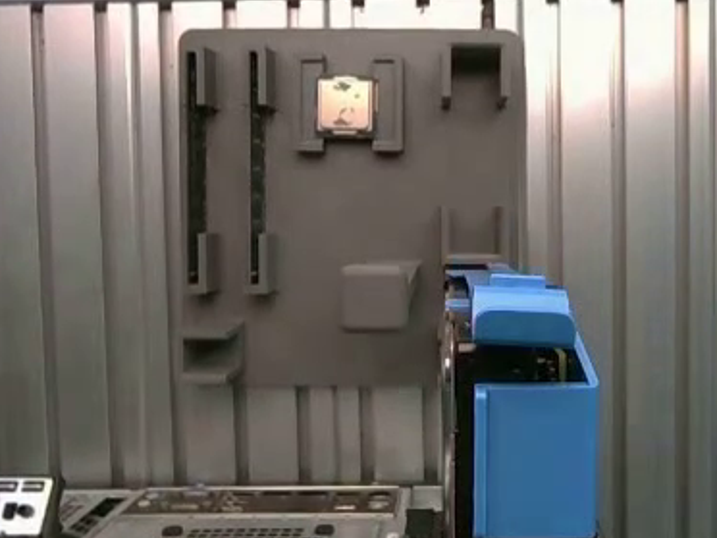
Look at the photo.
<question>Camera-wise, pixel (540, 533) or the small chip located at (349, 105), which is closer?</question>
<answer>pixel (540, 533)</answer>
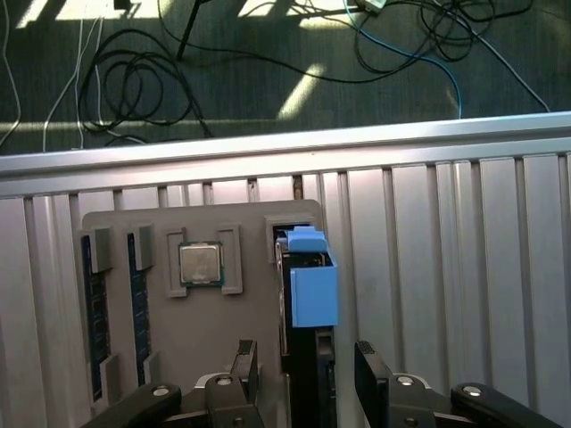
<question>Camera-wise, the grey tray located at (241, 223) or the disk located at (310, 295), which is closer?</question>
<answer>the disk</answer>
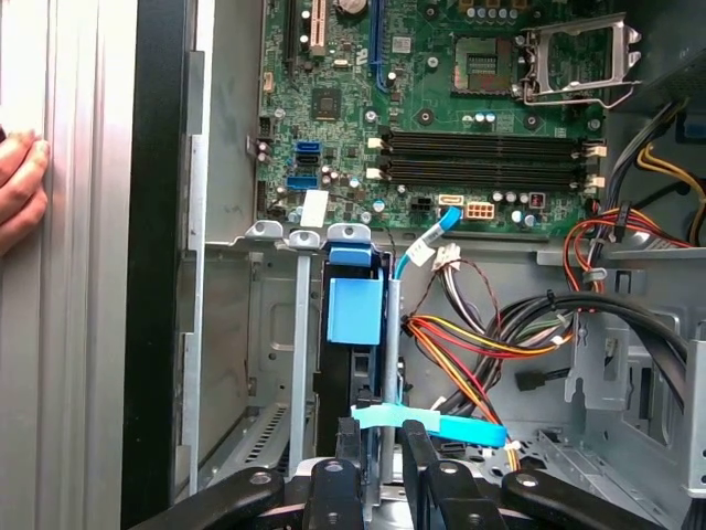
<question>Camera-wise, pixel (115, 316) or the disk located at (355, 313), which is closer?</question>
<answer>the disk located at (355, 313)</answer>
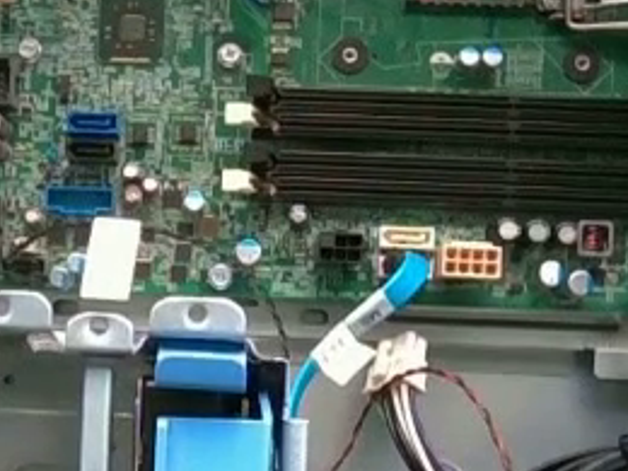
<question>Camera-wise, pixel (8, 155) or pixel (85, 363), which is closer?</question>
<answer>pixel (85, 363)</answer>
